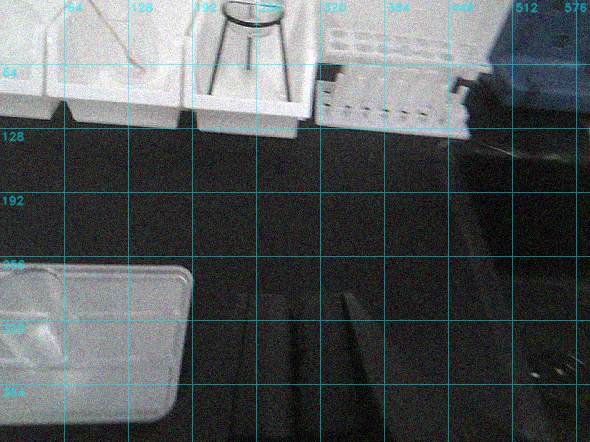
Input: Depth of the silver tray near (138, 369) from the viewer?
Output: 14.9 inches
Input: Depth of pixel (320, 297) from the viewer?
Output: 4.4 inches
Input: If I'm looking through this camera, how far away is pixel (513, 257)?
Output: 30.2 inches
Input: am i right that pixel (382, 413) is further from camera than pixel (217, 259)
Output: no
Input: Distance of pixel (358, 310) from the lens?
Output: 4.3 inches
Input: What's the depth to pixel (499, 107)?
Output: 28.0 inches
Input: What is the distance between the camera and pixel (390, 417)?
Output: 2.8 inches
